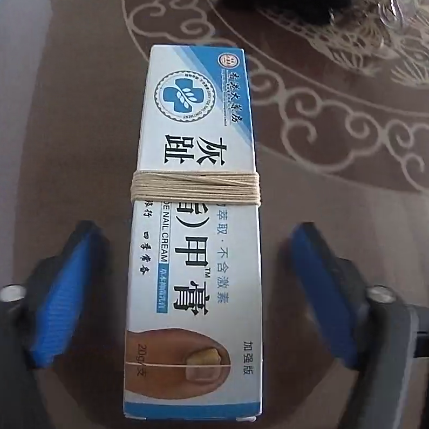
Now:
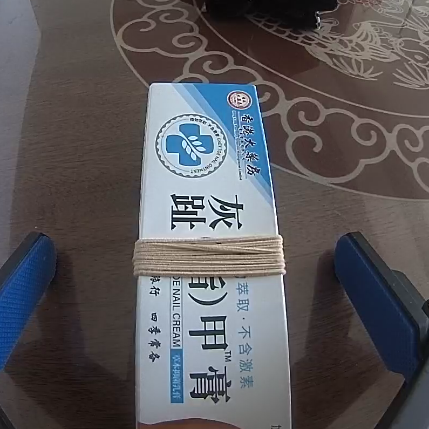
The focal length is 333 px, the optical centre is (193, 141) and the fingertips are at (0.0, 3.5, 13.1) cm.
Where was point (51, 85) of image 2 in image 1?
[62, 64]
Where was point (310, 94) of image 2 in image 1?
[309, 85]
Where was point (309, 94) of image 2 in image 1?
[308, 85]
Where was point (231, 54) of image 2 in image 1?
[236, 43]
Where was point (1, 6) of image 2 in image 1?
out of view
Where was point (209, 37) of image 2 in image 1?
[217, 25]
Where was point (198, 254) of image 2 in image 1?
[186, 183]
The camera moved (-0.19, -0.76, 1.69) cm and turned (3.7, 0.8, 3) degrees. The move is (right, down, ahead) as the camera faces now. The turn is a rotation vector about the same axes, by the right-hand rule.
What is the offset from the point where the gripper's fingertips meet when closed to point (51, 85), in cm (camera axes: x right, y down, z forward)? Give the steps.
Same point in image 1: (62, 64)
Lens distortion: too large to triangulate
Depth: about 16.6 cm
Right of the camera: about -7.6 cm
Down from the camera: about -3.0 cm
Offset = (right, down, depth) - fingertips = (-7.6, -3.0, 16.6) - (0.0, 3.5, 13.1) = (-7.6, -6.5, 3.5) cm
Between the fingers? no
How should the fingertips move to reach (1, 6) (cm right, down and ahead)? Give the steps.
Same point in image 1: out of view, so can't triangulate
Depth: about 22.3 cm
Right of the camera: about -15.7 cm
Down from the camera: about -11.0 cm
Offset = (right, down, depth) - fingertips = (-15.7, -11.0, 22.3) - (0.0, 3.5, 13.1) = (-15.7, -14.5, 9.2) cm
Between the fingers? no
